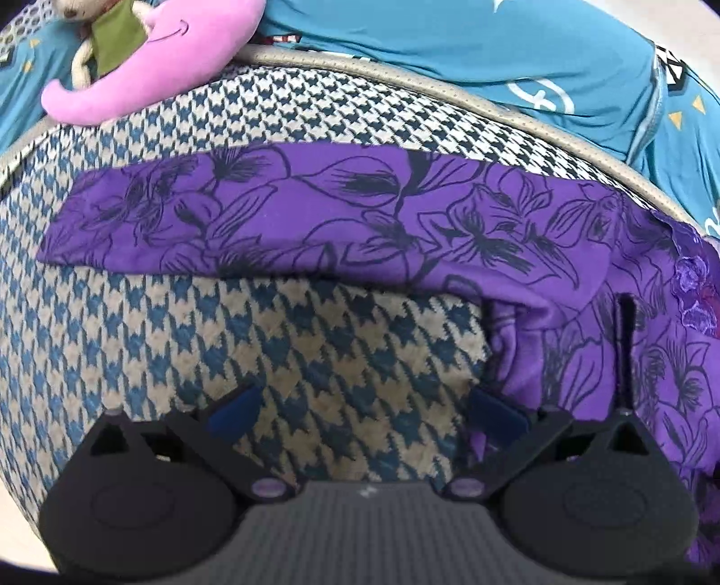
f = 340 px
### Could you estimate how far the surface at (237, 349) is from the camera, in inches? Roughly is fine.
6 inches

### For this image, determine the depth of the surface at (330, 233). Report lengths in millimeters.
184 millimeters

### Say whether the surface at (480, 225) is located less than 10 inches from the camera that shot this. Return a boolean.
true

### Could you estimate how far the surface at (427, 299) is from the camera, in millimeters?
186 millimeters

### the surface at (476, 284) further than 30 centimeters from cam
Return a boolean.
false

